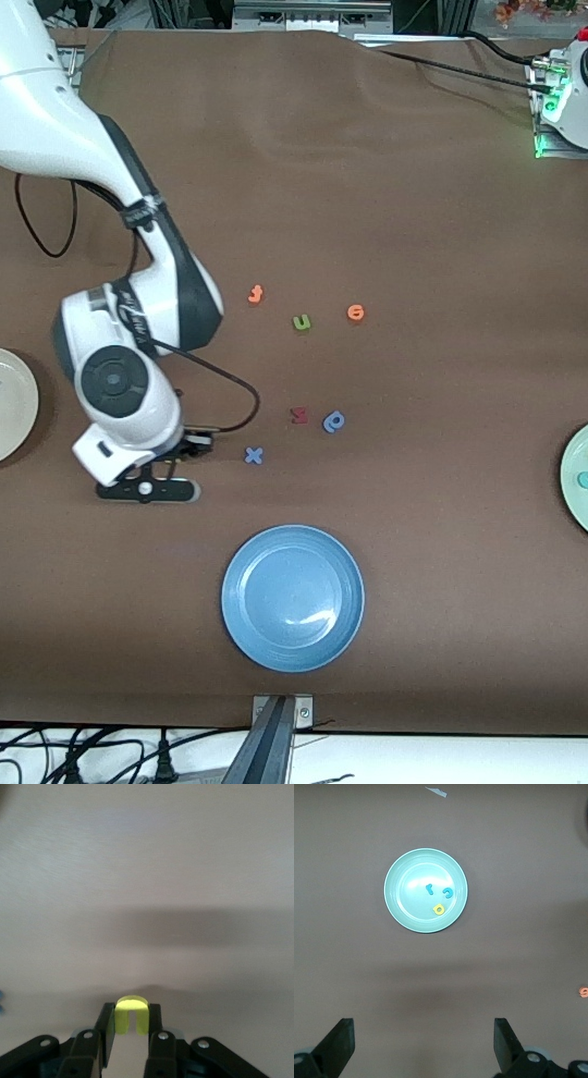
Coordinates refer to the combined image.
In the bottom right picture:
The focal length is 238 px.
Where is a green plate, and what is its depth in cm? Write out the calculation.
Location: (402, 906)
Edges: (426, 848), (426, 933)
Size in the image = 933 − 848 = 85 px
Physical size ≈ 20.0 cm
Depth = focal length × physical size ÷ size in the image = 238 × 20.0 ÷ 85 = 56.0 cm
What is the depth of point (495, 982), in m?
0.609
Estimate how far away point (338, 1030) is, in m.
0.130
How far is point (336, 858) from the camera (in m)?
0.579
